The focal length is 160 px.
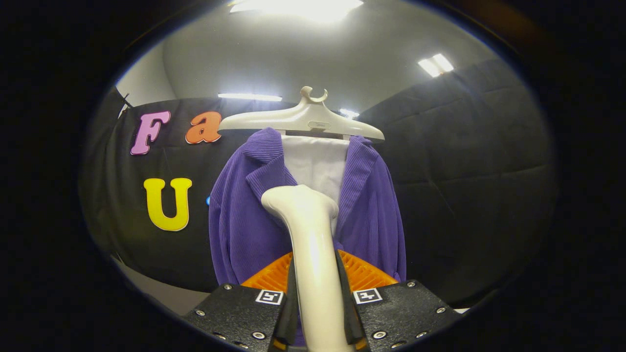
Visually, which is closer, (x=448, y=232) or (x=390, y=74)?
(x=448, y=232)

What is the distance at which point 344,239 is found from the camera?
9.76 inches

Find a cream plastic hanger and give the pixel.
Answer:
(303, 120)

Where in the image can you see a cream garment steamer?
[305,230]

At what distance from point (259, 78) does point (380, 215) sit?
2697 mm

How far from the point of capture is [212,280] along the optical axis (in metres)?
0.522

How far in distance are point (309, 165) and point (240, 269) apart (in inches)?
8.76

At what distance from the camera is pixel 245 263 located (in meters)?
0.186

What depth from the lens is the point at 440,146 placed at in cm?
51.9

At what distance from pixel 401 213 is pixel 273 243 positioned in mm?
678

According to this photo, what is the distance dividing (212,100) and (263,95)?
208.8cm

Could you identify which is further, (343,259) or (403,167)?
(403,167)

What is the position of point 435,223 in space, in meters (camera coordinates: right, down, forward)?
(0.498, 0.200, 0.528)

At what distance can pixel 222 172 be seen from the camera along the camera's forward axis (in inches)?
8.78

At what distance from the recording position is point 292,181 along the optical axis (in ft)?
0.769

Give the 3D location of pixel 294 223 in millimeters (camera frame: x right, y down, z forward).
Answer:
(-21, 42, 139)

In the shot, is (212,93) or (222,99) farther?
(212,93)

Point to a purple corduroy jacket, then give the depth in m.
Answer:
[240, 230], 0.197 m

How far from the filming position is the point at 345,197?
260mm

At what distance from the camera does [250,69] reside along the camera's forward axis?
5.209 feet

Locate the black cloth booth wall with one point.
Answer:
(464, 171)
